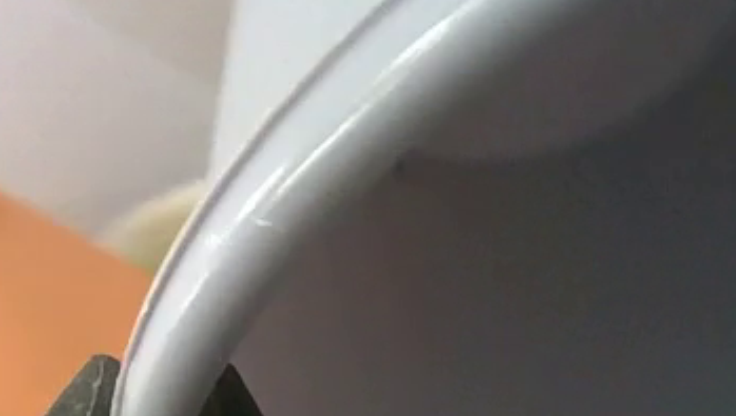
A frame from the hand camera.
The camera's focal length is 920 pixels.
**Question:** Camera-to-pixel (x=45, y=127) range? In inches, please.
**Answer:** 31.1

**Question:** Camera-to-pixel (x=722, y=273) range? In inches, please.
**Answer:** 7.8

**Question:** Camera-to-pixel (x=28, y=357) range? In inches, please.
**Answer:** 19.2

